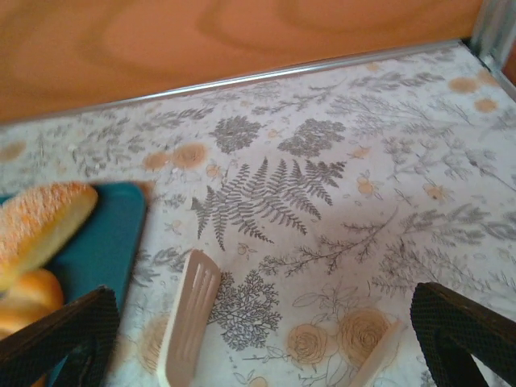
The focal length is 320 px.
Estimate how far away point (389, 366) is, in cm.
19.7
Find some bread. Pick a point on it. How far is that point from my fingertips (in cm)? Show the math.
Where the fingertips would meet: at (265, 301), depth ≈ 9.6 cm
Bread: at (43, 215), depth ≈ 26.1 cm
Ahead = object depth - fingertip depth = 26.1 - 9.6 = 16.5 cm
Right of the fingertips ≈ -18.3 cm
Down from the fingertips ≈ -1.6 cm
Distance = √(ahead² + right² + down²) = √(16.5² + (-18.3)² + (-1.6)²) = 24.7 cm
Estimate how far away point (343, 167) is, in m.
0.30
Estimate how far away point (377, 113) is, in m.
0.34
